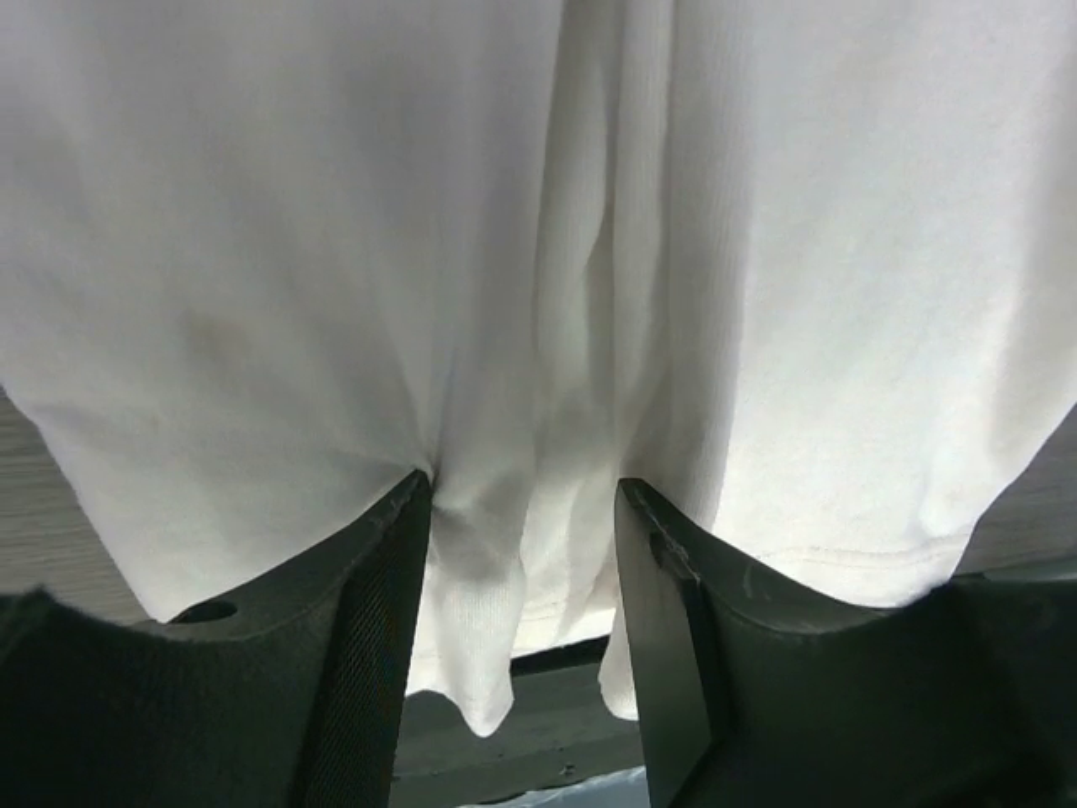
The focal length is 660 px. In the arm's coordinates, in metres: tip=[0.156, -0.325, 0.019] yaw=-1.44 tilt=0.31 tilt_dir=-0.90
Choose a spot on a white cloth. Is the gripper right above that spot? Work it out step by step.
White cloth: at (734, 253)
Spot straight below the gripper: (525, 488)
Error right in the image ≈ 0.043 m
Error up in the image ≈ 0.051 m
Image right, in the arm's axes = (cos(yaw), sin(yaw)) = (cos(-1.44), sin(-1.44)) = (0.130, -0.991)
Image up, in the arm's axes = (-sin(yaw), cos(yaw)) = (0.991, 0.130)
Move = error right · image right + error up · image up = 0.043 · (0.130, -0.991) + 0.051 · (0.991, 0.130) = (0.056, -0.036) m
Goal = tip + move = (0.156, -0.325) + (0.056, -0.036) = (0.212, -0.361) m
Distance to move = √(0.056² + (-0.036)²) = 0.067 m
Lined up (within 0.02 m)? 0.067 ≥ 0.02, so no
